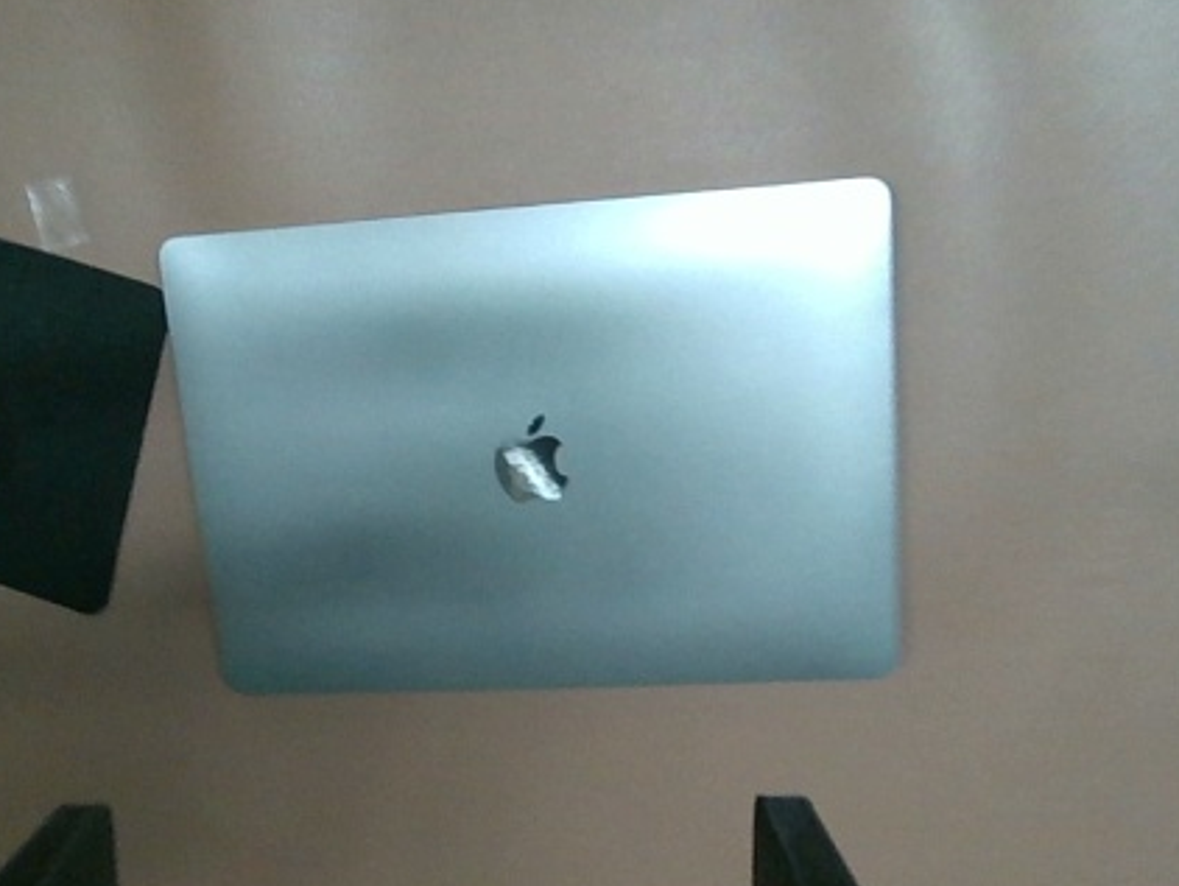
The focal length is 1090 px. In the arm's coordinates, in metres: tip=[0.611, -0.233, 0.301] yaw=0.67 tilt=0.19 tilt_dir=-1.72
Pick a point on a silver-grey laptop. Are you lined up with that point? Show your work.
Silver-grey laptop: at (571, 443)
Going straight down, the gripper lands at: (584, 406)
Error right in the image ~ -0.006 m
Error up in the image ~ -0.016 m
Image right, in the arm's axes = (cos(yaw), sin(yaw)) = (cos(0.67), sin(0.67)) = (0.784, 0.621)
Image up, in the arm's axes = (-sin(yaw), cos(yaw)) = (-0.621, 0.784)
Move = error right * image right + error up * image up = -0.006 * (0.784, 0.621) + (-0.016) * (-0.621, 0.784) = (0.005, -0.016) m
Goal = tip + move = (0.611, -0.233) + (0.005, -0.016) = (0.616, -0.249) m
Distance to move = sqrt(0.005**2 + (-0.016)**2) = 0.017 m
Lined up (within 0.02 m)? 0.017 < 0.02, so yes
